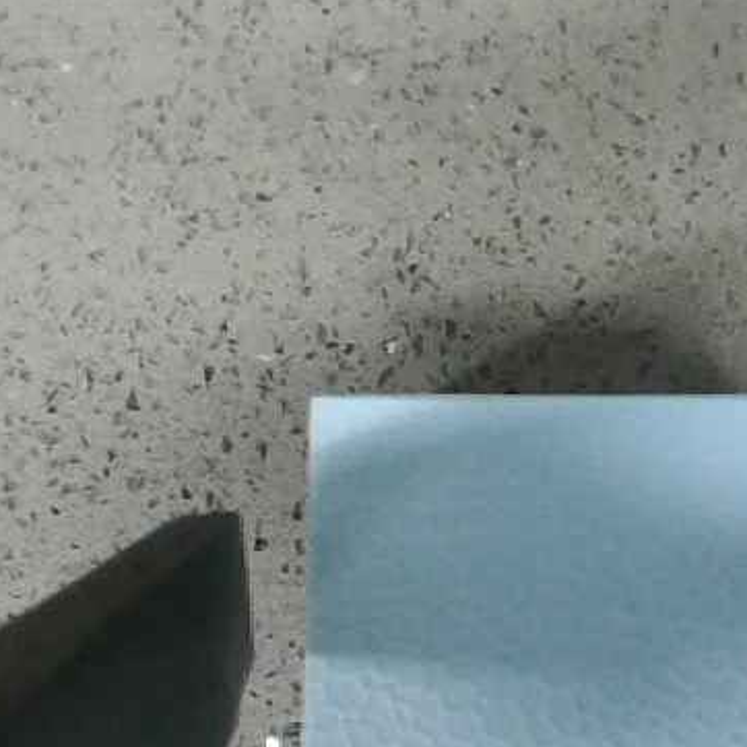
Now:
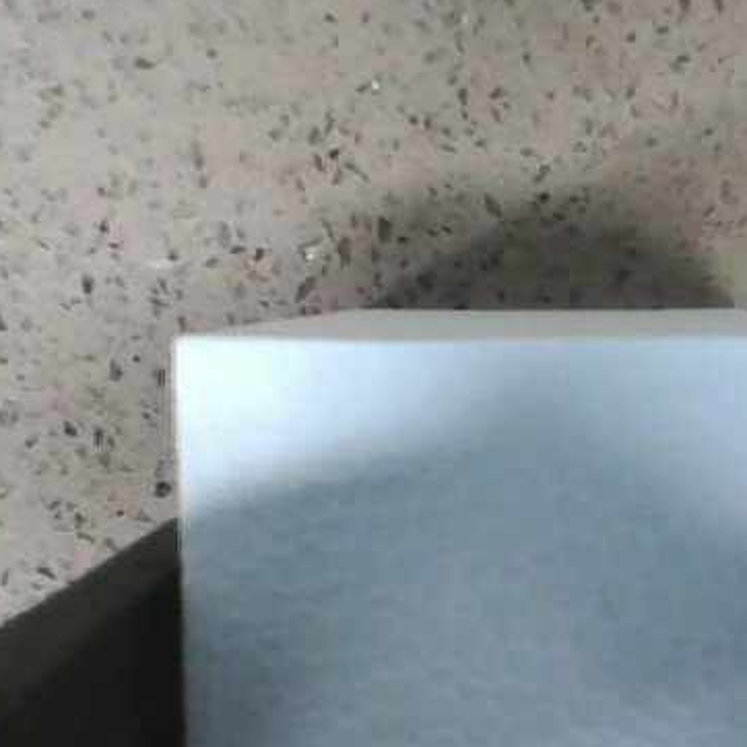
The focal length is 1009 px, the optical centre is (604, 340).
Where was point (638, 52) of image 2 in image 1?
[659, 188]
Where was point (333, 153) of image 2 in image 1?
[411, 268]
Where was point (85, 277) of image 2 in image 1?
[206, 367]
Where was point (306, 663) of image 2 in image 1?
[398, 649]
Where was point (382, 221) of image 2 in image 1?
[450, 322]
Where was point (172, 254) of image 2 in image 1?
[278, 349]
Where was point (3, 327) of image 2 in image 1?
[137, 407]
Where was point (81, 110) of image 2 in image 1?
[211, 233]
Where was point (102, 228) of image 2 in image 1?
[222, 327]
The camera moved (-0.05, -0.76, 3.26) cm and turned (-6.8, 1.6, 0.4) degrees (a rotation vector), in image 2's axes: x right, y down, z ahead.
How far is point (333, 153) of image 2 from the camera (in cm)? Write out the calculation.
Same point in image 1: (411, 268)
Lens distortion: small
With the camera's turn undone = (411, 268) rotated by (6.8, -1.6, -0.4) degrees = (377, 147)
Parallax in x = 377 - 333 = 44 px
Pixels from centre = 377 - 604 = -227 px
Depth = (focal length * move right - pixels from centre * move ahead) / parallax = (1009 * (-0.05) - (-227) * 3.26) / 44 = (-50.45 - (-740.02)) / 44 = 689.57 / 44 = 15.7 cm
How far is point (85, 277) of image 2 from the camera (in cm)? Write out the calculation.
Same point in image 1: (206, 367)
Lens distortion: small
With the camera's turn undone = (206, 367) rotated by (6.8, -1.6, -0.4) degrees = (171, 250)
Parallax in x = 171 - 85 = 86 px
Pixels from centre = 171 - 604 = -433 px
Depth = (focal length * move right - pixels from centre * move ahead) / parallax = (1009 * (-0.05) - (-433) * 3.26) / 86 = (-50.45 - (-1411.58)) / 86 = 1361.13 / 86 = 15.8 cm
